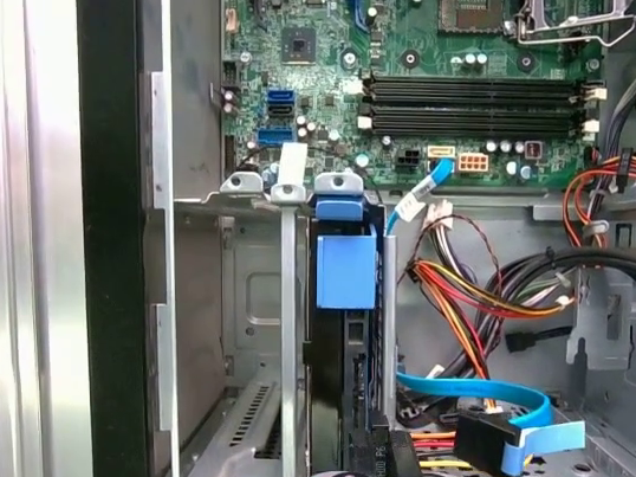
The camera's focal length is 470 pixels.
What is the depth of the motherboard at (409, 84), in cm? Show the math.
Physical size ≈ 23.5 cm
Edges: (222, 84), (597, 84)
Size in the image = 597 − 222 = 375 px
Distance from the camera = focal length × physical size / size in the image = 470 × 23.5 / 375 = 29.5 cm
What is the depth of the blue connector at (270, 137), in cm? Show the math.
Physical size ≈ 2.4 cm
Edges: (257, 137), (293, 137)
Size in the image = 293 − 257 = 36 px
Distance from the camera = focal length × physical size / size in the image = 470 × 2.4 / 36 = 31.3 cm
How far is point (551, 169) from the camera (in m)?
0.31
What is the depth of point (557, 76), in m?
0.30
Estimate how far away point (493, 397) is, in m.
0.20
